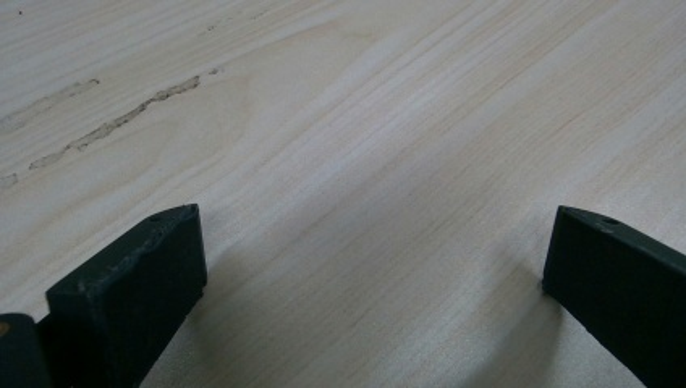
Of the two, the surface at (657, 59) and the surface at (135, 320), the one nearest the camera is the surface at (135, 320).
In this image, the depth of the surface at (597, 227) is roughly 7.1 cm.
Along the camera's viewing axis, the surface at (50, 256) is 10.2 cm out.
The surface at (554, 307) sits 9.8 cm from the camera.
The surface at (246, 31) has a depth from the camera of 14.4 cm.
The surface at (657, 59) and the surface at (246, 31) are 16.6 cm apart.
